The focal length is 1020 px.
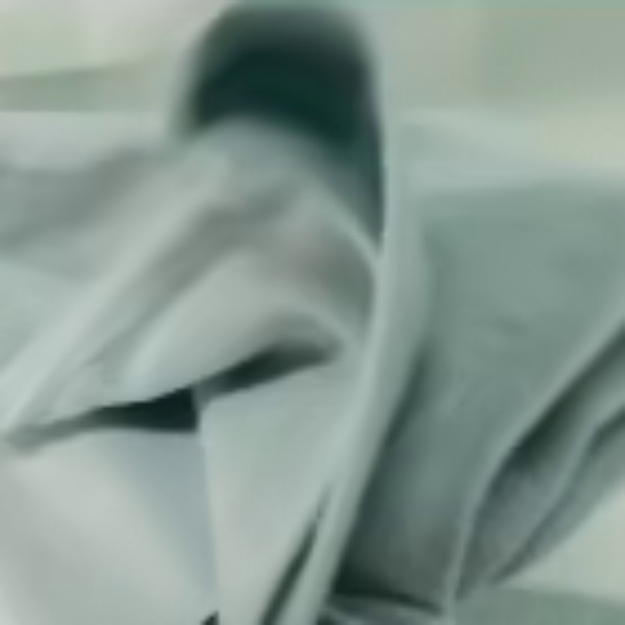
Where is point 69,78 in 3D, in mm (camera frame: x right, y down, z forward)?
(-74, -70, 315)

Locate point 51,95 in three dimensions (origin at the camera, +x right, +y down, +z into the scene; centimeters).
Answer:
(-8.0, -6.6, 32.0)

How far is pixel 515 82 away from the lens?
0.245 metres

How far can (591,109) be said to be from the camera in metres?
0.237

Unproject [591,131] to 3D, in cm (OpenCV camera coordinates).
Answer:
(6.2, -4.0, 23.8)

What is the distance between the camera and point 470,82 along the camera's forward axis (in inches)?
9.90

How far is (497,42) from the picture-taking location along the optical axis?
24.6 centimetres

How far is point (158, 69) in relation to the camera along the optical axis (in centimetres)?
29.7

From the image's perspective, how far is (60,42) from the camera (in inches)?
12.41

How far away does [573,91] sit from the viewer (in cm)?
23.8

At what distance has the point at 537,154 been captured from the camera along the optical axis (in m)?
0.246

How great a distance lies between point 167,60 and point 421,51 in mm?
78

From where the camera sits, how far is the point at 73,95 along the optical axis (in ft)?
1.032
